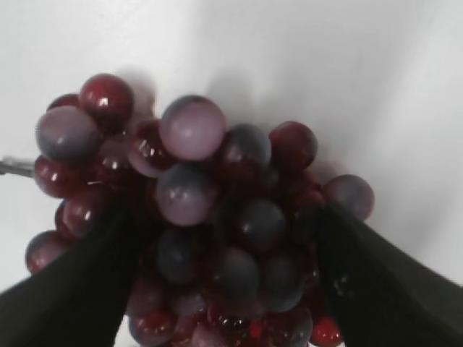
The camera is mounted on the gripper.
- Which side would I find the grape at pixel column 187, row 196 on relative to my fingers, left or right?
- Left.
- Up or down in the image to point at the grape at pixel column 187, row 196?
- Up.
